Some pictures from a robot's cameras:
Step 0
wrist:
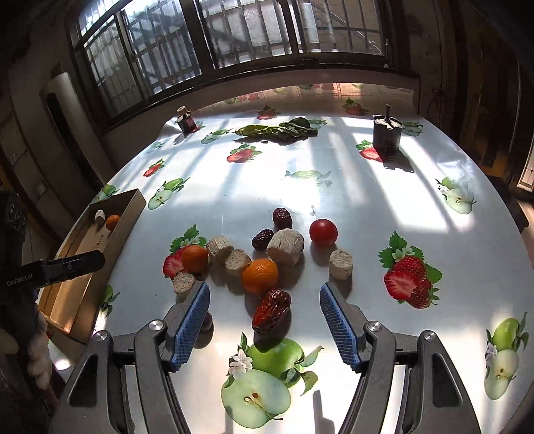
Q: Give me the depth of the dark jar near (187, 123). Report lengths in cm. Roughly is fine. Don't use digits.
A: Sixty-one centimetres
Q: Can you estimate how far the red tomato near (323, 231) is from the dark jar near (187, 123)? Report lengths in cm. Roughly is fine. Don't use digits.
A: Sixty-five centimetres
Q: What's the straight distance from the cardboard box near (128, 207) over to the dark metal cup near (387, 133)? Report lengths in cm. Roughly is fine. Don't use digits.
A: Forty-eight centimetres
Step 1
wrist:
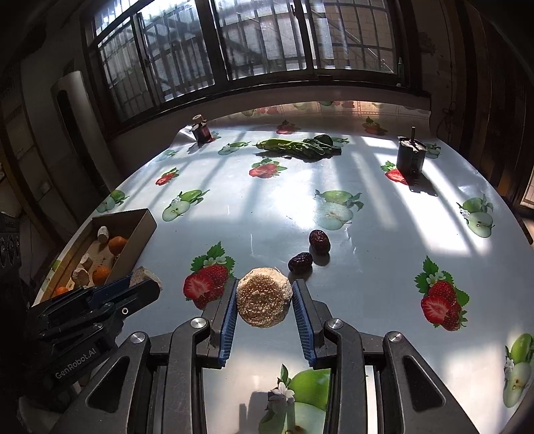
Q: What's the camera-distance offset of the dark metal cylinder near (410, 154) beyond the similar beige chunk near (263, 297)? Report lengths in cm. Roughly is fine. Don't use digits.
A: Eighteen centimetres
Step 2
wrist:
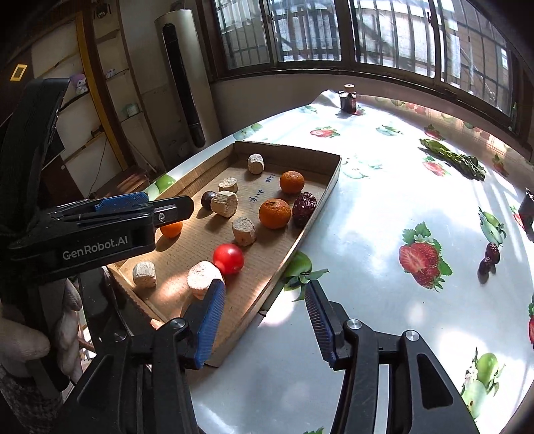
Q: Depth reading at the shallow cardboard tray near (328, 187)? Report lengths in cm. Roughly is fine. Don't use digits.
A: Twenty-three centimetres
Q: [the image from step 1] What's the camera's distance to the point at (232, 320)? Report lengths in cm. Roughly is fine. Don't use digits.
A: Nine centimetres
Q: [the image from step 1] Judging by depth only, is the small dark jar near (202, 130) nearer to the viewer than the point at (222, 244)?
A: No
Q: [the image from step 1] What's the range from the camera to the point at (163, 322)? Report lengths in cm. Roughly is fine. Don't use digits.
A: Nineteen centimetres
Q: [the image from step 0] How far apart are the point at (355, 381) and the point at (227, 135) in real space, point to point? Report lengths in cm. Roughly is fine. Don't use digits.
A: Fifty-seven centimetres
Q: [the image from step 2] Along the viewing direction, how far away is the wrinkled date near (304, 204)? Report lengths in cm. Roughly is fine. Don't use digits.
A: Twenty-three centimetres
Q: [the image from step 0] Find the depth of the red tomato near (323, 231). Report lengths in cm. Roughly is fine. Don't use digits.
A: Twenty centimetres
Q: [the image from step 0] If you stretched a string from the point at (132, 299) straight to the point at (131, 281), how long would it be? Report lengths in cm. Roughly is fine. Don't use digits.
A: Three centimetres
